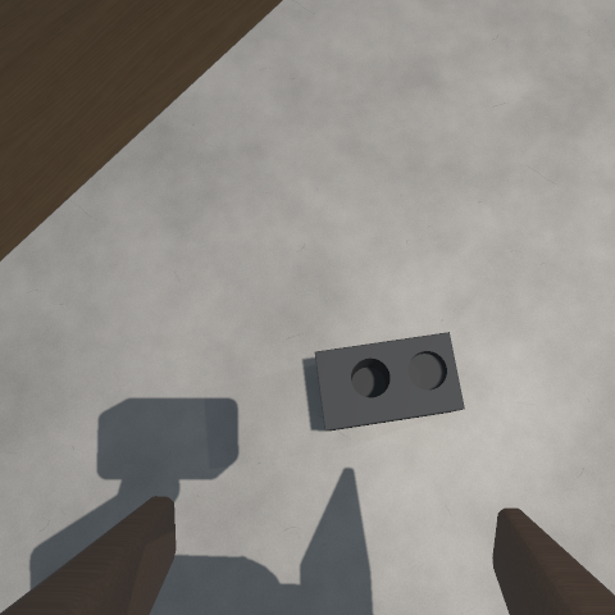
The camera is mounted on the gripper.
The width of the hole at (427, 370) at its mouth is 0.020 metres.
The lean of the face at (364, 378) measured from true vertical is 89 deg.
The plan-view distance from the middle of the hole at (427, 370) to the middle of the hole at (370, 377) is 0.030 metres.
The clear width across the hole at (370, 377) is 0.020 metres.
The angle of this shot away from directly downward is 15 deg.
